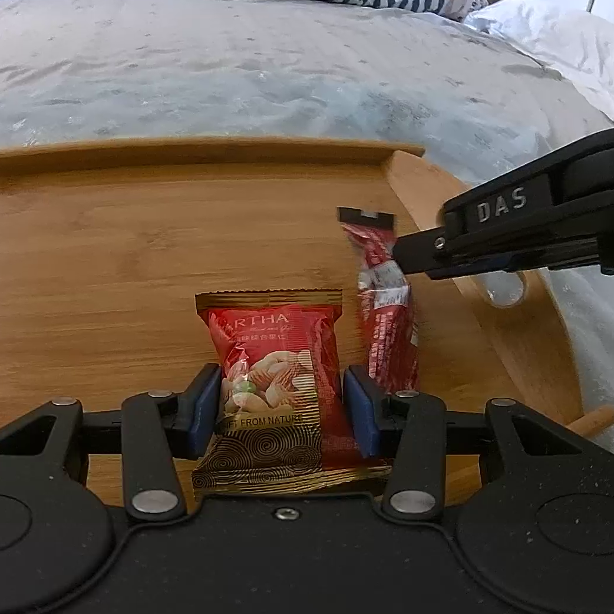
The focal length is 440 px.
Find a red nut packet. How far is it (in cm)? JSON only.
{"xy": [385, 301], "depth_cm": 19.5}
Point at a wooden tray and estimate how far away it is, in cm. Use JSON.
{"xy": [65, 261], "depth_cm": 21.2}
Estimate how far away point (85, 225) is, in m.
0.234
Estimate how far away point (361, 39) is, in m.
0.702
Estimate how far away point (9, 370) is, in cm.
16.3
